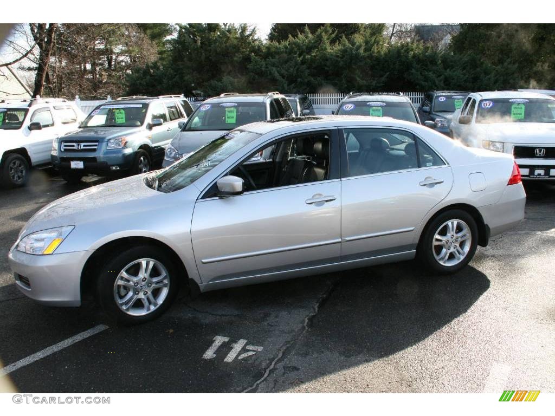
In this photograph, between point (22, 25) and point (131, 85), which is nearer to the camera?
point (22, 25)

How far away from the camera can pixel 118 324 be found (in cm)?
402

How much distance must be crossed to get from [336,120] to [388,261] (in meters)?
1.46

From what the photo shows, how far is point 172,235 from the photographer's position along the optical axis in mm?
3926

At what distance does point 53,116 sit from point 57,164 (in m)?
2.17

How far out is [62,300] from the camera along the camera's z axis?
383cm

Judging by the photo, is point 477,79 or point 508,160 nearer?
point 508,160

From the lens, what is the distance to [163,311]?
413 centimetres

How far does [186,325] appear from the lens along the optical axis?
405 centimetres

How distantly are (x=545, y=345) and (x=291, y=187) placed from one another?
7.75 ft

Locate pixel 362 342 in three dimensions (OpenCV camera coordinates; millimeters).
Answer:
(665, 1049, 3742)

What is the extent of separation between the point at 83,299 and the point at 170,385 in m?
1.19

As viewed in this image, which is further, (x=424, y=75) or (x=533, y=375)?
(x=424, y=75)

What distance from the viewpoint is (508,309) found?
14.0 ft

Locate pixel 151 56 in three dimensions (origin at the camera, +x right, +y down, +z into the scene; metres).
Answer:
(-8.02, -9.65, 30.58)

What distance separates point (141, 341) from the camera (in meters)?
3.82

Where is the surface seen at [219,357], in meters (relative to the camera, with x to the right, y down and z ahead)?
(-0.43, 1.11, 3.57)

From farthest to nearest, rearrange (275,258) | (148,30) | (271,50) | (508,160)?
1. (148,30)
2. (271,50)
3. (508,160)
4. (275,258)

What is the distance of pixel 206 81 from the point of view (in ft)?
74.4

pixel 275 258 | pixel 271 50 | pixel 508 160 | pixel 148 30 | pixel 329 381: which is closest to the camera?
pixel 329 381

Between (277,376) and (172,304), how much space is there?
1.38 meters

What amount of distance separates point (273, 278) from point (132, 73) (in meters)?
21.2

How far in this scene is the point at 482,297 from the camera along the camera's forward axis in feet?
14.8
